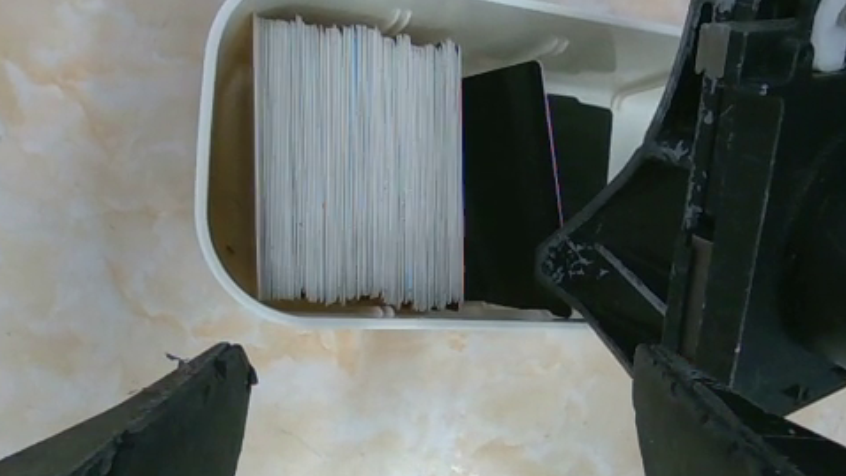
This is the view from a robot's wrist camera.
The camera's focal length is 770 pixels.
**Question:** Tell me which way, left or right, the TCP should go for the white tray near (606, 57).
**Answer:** Right

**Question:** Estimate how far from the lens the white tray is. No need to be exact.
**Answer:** ~28 centimetres

